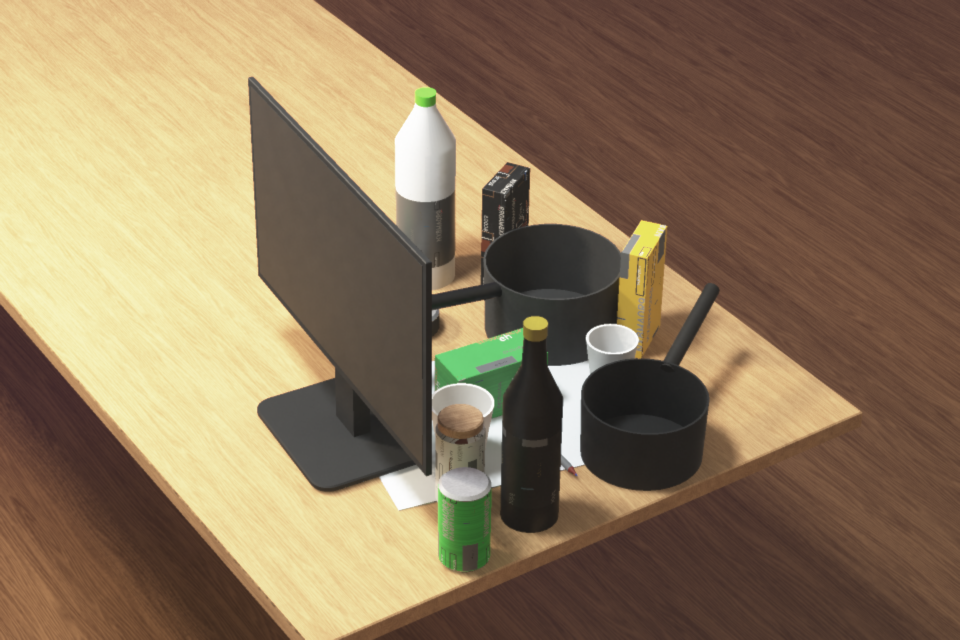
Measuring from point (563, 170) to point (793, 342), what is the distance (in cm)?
77.3

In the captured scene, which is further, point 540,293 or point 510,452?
point 540,293

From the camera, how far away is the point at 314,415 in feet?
9.928

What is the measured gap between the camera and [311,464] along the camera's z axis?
9.636 ft

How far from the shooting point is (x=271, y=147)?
294.2 cm

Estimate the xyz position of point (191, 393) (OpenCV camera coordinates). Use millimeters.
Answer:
(-401, 102, 3084)

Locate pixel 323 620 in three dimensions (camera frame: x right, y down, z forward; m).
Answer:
(-0.191, 0.367, 2.705)

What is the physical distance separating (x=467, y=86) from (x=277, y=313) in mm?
1982

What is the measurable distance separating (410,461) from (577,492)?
226 millimetres

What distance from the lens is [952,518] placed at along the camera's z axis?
152.29 inches

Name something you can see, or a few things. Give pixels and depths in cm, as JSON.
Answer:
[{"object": "can", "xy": [464, 519], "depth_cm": 272.7}, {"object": "bottle", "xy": [531, 438], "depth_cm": 275.9}]

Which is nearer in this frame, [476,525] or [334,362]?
[476,525]

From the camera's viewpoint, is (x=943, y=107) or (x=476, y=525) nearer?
(x=476, y=525)

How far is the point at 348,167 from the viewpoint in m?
3.597

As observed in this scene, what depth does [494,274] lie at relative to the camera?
3.229 metres

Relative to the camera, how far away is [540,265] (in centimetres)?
327.7

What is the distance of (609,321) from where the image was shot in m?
3.151

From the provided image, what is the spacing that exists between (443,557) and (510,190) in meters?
0.646
